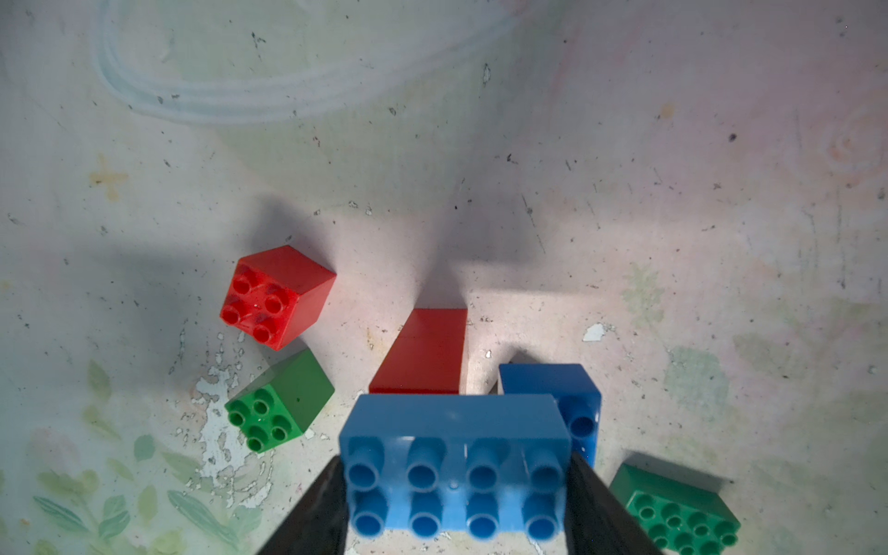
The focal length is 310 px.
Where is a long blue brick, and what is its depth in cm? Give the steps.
Pixel: (454, 463)
Opposite edges: (345, 467), (567, 467)
Span in the image = 567 - 345 = 222 px
Actual span ≈ 5.3 cm
Distance = focal length × actual span / span in the image = 310 × 5.3 / 222 = 7.4 cm
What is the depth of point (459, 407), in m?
0.084
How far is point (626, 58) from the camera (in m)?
0.144
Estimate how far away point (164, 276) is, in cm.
19.6
